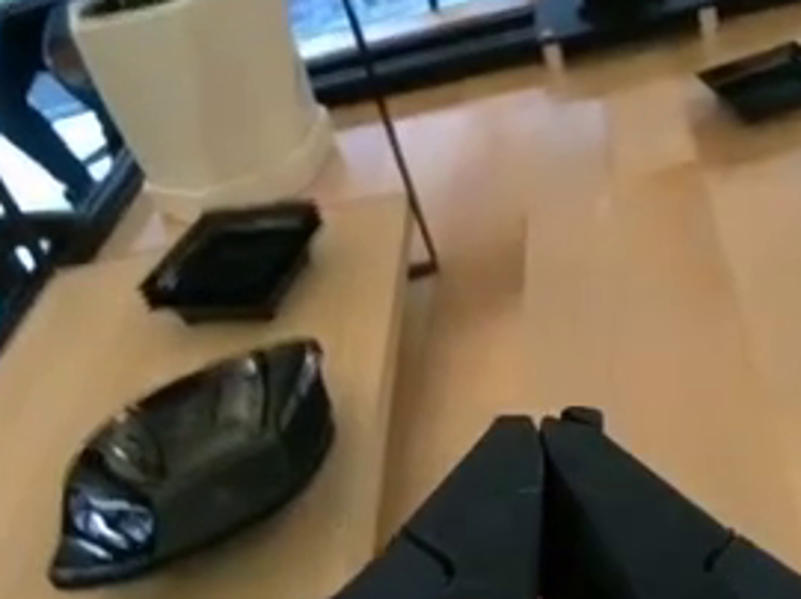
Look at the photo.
Sliding the small square plate @ (238, 256) over to the leaf-like plate @ (197, 455) would move it in the image in this vertical direction: down.
For it to be horizontally centred in the picture, the small square plate @ (238, 256) would have to travel to the right.
